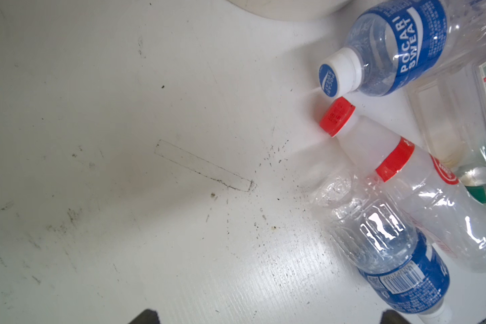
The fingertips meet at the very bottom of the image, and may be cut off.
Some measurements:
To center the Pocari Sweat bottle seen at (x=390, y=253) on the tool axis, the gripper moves 0.093 m to the right and 0.028 m down.
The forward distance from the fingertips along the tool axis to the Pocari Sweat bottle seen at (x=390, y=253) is 0.073 m.
